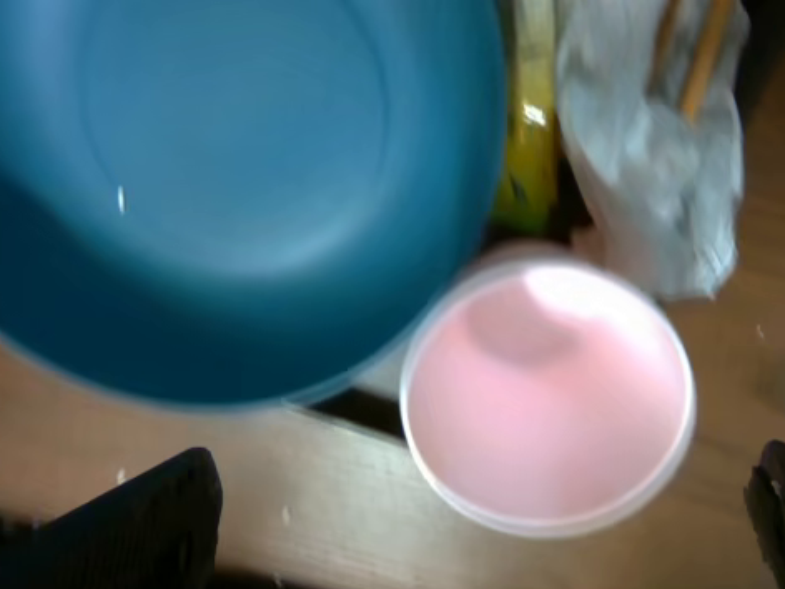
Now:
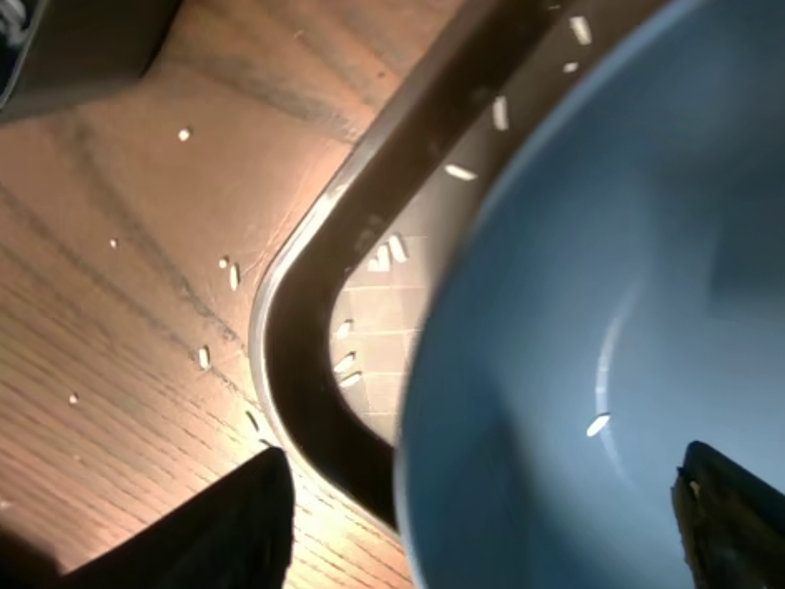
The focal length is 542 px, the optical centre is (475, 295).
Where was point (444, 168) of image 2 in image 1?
out of view
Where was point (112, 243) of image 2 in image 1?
out of view
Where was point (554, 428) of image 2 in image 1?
[83, 206]
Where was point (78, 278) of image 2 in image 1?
out of view
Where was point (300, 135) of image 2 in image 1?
out of view
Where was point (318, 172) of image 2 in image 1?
out of view
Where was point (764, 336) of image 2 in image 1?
[182, 95]
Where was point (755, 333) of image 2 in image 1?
[175, 95]
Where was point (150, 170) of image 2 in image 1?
out of view
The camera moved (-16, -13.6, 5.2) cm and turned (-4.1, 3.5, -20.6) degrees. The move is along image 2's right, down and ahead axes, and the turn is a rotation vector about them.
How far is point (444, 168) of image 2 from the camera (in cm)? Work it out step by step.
Same point in image 1: out of view, so can't triangulate
Estimated depth ~ 13.0 cm
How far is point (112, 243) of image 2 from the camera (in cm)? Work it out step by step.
Same point in image 1: out of view, so can't triangulate
Estimated depth ~ 14.5 cm
